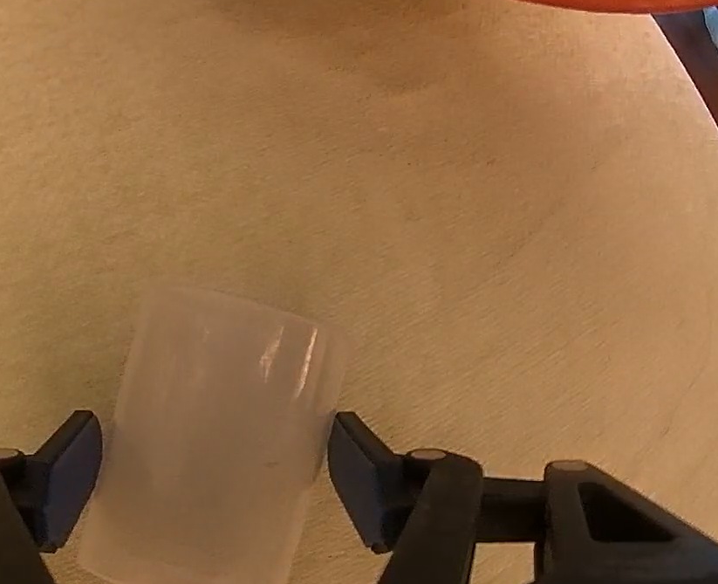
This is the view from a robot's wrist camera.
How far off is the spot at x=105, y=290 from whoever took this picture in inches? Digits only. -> 4.6
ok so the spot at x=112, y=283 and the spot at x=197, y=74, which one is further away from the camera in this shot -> spot at x=197, y=74
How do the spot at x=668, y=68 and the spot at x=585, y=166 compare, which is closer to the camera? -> spot at x=585, y=166
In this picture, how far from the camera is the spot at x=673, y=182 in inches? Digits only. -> 7.9
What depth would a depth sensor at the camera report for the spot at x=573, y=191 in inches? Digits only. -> 6.9
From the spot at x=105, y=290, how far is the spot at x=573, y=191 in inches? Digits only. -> 5.9
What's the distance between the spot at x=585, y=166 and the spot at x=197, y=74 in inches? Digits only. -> 5.3
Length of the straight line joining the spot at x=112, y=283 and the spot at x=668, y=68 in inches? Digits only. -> 10.1
